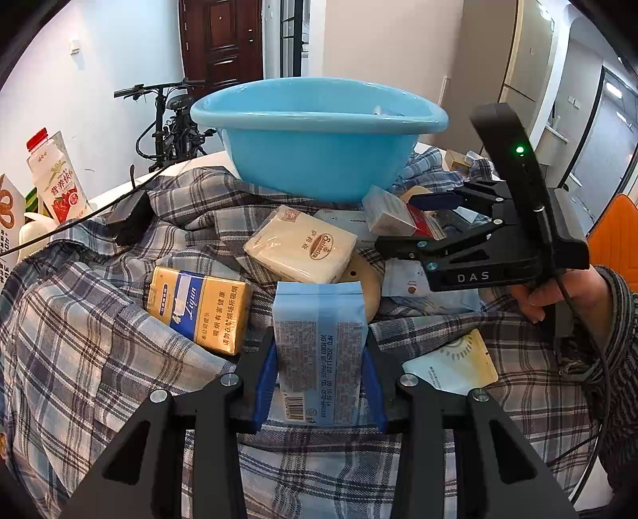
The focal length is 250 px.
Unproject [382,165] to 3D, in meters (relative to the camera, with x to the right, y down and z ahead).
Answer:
(0.061, -0.100, 0.214)

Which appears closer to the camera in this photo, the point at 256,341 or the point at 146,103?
the point at 256,341

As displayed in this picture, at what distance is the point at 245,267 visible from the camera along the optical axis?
7.91 inches

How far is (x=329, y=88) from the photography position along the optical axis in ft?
1.091

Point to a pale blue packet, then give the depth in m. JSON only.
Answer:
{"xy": [321, 351], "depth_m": 0.104}

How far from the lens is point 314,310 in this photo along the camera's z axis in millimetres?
101

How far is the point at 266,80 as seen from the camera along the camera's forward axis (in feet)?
0.999

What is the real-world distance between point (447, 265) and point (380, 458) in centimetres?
13.7

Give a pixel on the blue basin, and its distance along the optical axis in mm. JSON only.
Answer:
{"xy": [319, 148], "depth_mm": 181}

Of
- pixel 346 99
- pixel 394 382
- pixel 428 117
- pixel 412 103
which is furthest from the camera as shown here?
pixel 346 99

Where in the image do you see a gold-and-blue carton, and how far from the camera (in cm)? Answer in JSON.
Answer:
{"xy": [197, 310], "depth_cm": 16.1}

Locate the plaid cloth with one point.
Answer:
(80,339)

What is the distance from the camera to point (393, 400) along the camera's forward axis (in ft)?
0.231

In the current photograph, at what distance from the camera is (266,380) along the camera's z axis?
0.276 ft

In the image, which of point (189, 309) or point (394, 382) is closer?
point (394, 382)

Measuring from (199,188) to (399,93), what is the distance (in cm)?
31.4

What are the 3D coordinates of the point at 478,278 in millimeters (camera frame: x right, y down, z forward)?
(97, 5, 127)

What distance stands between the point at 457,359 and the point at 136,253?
1.109ft

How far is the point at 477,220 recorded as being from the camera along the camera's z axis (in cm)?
27.6

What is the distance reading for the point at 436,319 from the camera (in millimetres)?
175

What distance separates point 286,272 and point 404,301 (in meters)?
0.098
